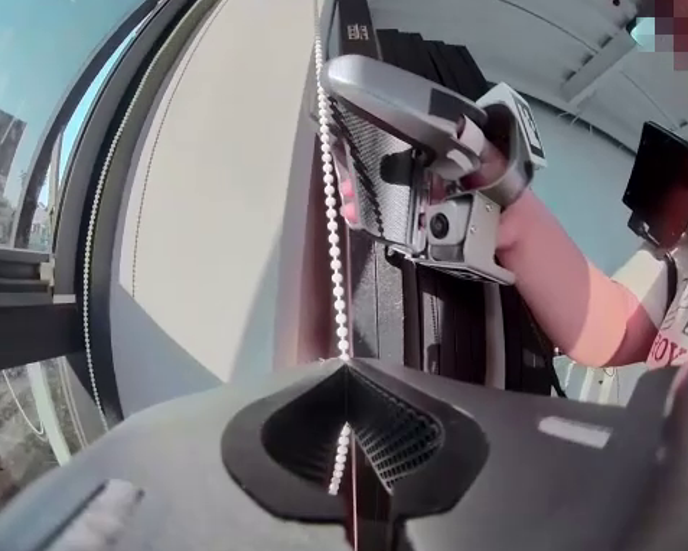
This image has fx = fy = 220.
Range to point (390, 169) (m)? It's roughly 0.151 m from the lens.
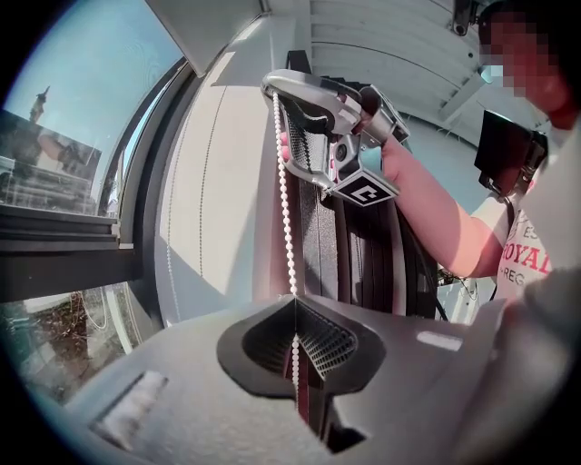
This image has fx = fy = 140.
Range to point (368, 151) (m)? It's roughly 0.113 m from the lens.
